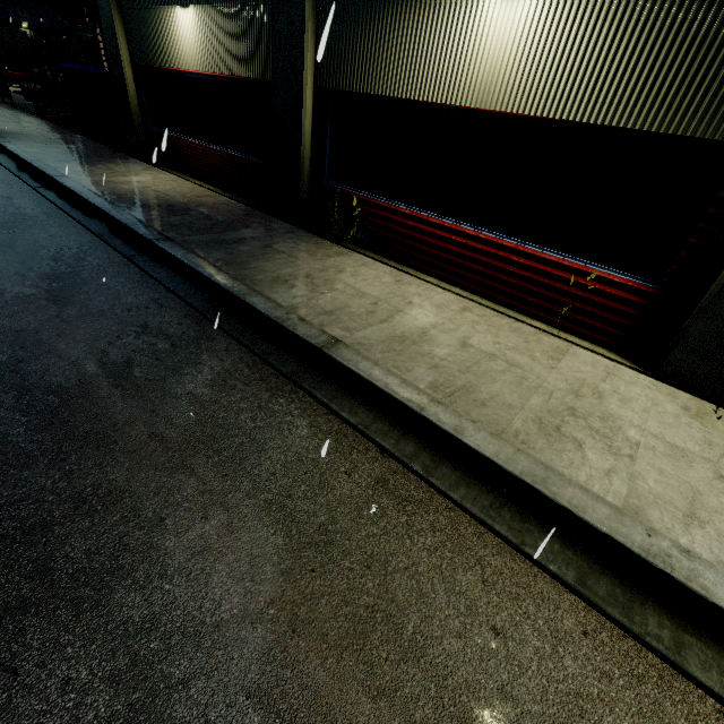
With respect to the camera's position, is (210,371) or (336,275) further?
(336,275)

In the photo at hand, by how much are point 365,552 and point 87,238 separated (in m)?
7.25

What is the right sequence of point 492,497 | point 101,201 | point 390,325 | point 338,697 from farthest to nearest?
point 101,201 > point 390,325 > point 492,497 > point 338,697

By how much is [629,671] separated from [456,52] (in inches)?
271

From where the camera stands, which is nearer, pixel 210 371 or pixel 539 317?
pixel 210 371

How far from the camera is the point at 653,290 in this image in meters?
4.63

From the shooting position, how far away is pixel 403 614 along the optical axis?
7.41 ft

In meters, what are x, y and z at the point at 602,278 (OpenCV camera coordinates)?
(3.29, -1.14, 4.95)

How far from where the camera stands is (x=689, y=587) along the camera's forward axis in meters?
2.36

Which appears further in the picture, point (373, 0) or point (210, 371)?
point (373, 0)

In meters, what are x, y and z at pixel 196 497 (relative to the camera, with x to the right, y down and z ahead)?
(-1.24, 1.01, 2.72)

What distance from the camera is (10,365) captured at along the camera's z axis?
359 centimetres

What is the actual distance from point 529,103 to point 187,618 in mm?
6445

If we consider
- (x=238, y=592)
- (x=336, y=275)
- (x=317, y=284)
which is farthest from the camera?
(x=336, y=275)

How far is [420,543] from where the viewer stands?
265cm

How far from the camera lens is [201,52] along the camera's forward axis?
8578 millimetres

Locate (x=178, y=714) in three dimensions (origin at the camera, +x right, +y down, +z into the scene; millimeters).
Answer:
(-903, 1730, 1777)

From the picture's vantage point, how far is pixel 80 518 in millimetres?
2479

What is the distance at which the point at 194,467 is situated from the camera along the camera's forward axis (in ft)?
9.59

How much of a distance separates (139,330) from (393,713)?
14.3 ft

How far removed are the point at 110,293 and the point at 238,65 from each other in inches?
251

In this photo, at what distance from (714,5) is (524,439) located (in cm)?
463

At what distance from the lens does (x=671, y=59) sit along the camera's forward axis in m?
3.84
